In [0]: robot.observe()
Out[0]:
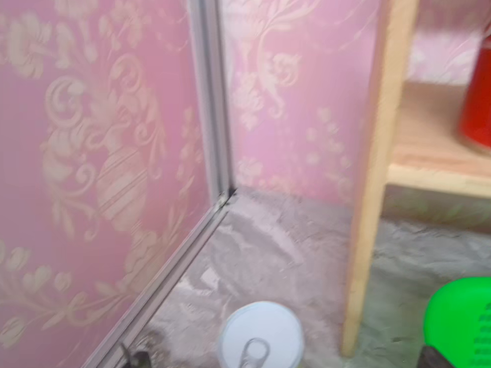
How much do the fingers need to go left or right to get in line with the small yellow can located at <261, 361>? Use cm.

left: 2.1cm

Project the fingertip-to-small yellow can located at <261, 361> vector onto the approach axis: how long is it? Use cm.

around 12.2cm

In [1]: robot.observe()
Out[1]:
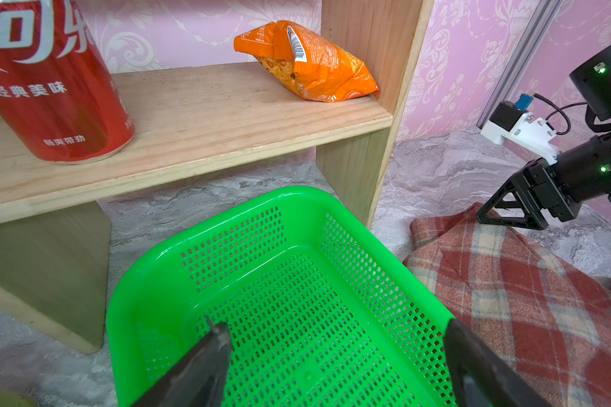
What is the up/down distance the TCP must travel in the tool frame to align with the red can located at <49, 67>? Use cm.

up: 8.2cm

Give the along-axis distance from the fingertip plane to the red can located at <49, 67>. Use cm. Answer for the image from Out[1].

around 10.3cm

